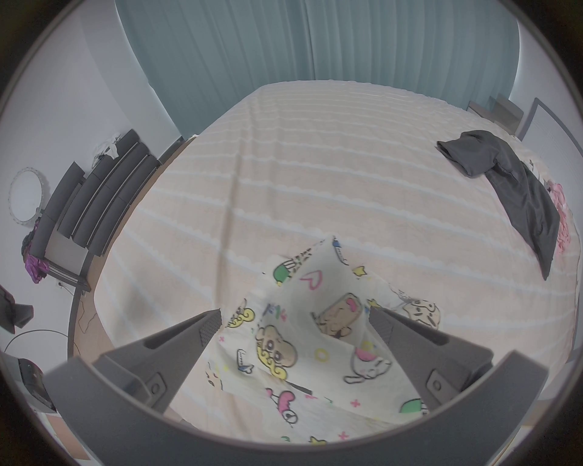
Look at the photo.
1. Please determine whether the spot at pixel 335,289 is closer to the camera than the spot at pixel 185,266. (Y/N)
Y
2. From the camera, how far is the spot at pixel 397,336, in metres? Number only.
0.061
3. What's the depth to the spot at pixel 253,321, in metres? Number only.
0.159
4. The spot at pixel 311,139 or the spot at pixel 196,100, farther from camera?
spot at pixel 196,100
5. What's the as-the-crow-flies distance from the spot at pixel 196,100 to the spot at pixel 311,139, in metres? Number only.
1.752
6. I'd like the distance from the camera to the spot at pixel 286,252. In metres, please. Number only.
0.228
